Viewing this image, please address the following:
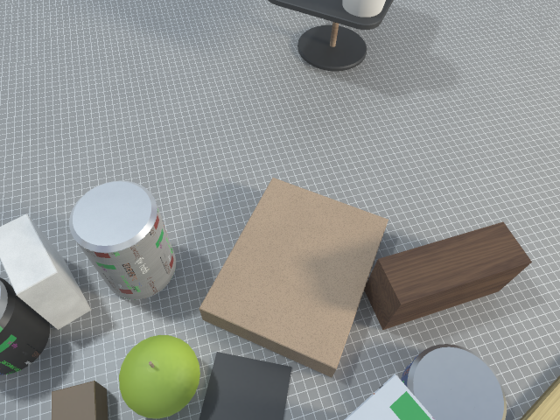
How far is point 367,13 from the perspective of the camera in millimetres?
526

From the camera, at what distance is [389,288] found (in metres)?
0.40

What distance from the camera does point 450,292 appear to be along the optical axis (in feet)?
1.33

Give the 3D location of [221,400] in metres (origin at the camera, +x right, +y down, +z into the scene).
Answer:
(-0.053, 0.172, 0.397)

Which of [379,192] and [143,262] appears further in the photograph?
[379,192]

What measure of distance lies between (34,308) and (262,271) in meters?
0.21

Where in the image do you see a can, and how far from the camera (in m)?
(124, 238), 0.364 m

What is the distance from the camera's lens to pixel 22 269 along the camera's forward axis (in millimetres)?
368

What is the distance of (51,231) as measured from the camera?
0.49 m

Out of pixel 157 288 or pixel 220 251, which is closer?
pixel 157 288

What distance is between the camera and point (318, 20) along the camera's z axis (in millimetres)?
727

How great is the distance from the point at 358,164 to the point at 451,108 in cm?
17.9

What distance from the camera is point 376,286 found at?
1.401ft

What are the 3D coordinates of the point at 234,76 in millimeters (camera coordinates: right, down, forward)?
(-67, -196, 643)

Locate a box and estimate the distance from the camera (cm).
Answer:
[40, 273], 36.7 cm

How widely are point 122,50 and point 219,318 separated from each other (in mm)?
467

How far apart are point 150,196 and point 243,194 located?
0.15 metres

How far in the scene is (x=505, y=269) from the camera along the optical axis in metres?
0.41

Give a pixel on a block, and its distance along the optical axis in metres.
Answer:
(444, 274), 0.400 metres

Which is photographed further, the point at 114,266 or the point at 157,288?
the point at 157,288
